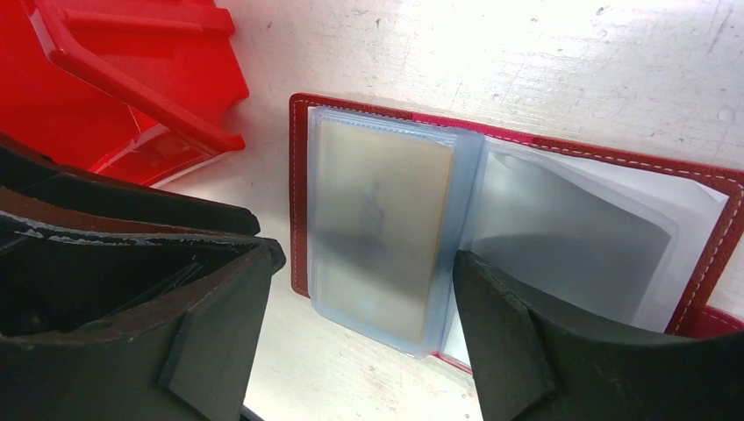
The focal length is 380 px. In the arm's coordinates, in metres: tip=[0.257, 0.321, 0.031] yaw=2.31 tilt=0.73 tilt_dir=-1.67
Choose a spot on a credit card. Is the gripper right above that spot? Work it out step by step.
Credit card: pixel (381, 228)
Going straight down, the gripper lands at: (366, 252)
Gap right in the image ≈ 0.006 m
Gap up in the image ≈ 0.012 m
Image right, in the arm's axes = (cos(yaw), sin(yaw)) = (cos(2.31), sin(2.31)) = (-0.674, 0.739)
Image up, in the arm's axes = (-sin(yaw), cos(yaw)) = (-0.739, -0.674)
Move = gap right × image right + gap up × image up = 0.006 × (-0.674, 0.739) + 0.012 × (-0.739, -0.674) = (-0.013, -0.004) m
New position = tip + move = (0.257, 0.321) + (-0.013, -0.004) = (0.244, 0.317) m
Length of the move = √((-0.013)² + (-0.004)²) = 0.014 m
Lined up (within 0.02 m)? 0.014 < 0.02, so yes
